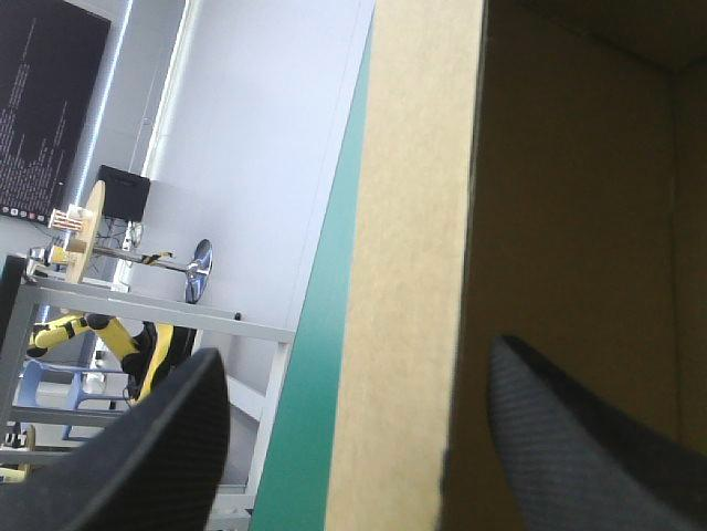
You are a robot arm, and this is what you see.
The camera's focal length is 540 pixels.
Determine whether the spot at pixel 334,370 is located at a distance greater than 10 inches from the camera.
yes

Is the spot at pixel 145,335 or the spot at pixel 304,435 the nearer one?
The spot at pixel 304,435 is in front.

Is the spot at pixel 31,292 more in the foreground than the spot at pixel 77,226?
yes

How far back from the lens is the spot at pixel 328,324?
20.7 inches, roughly.

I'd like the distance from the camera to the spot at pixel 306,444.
About 19.9 inches from the camera.

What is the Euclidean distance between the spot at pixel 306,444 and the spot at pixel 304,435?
Best guess: 0.3 inches.

